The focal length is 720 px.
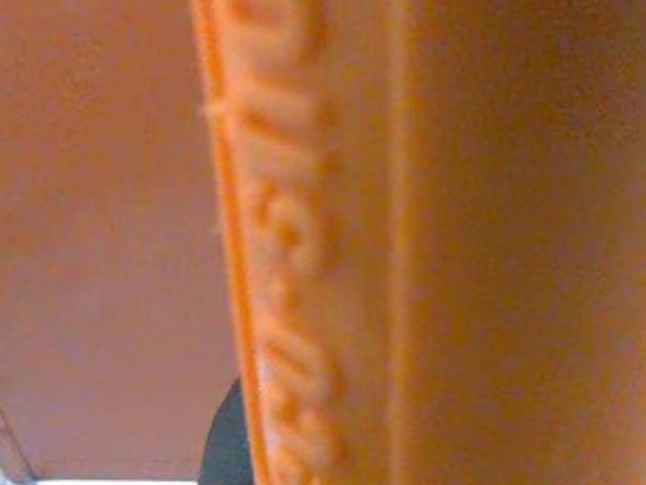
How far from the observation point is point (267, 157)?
2.10 inches

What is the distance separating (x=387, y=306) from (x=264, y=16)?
0.075 feet

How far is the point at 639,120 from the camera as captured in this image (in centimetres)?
4.6

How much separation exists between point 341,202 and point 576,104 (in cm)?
1.8

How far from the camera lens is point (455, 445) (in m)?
0.06

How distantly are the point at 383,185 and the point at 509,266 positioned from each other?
0.01 meters

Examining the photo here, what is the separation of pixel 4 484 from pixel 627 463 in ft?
3.73

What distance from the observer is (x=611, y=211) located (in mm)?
49

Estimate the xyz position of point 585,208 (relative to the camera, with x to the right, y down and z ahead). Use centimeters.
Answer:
(1.8, -0.2, 4.9)

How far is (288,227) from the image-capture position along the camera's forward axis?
5.5 cm

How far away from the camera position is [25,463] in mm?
1020

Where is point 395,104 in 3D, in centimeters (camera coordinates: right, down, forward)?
(0.5, -0.9, 4.7)

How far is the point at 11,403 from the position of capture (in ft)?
3.15

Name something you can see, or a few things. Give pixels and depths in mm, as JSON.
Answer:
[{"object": "orange plastic broom grip", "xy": [466, 194], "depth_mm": 48}]

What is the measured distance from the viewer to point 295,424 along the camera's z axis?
63 millimetres
